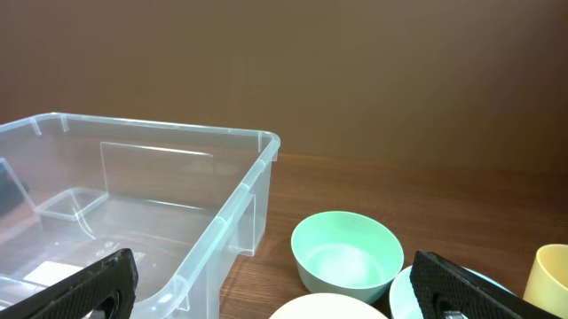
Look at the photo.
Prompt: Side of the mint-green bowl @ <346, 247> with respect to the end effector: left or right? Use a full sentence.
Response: To center on the mint-green bowl @ <346, 247>, the arm must translate right.

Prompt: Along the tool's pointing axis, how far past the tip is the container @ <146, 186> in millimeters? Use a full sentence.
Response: The remaining forward travel before the fingers are even with the container @ <146, 186> is 318 millimeters.

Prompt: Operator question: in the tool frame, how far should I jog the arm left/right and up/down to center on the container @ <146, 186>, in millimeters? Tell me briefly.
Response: Move 213 millimeters to the left and 156 millimeters down.

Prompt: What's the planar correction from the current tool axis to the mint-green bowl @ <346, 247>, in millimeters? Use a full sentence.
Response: The gripper should go 81 millimeters to the right and 182 millimeters down.

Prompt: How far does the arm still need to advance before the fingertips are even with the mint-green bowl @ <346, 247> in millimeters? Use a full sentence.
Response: In the gripper's forward direction, the gap from the tips to the mint-green bowl @ <346, 247> measures 213 millimeters.

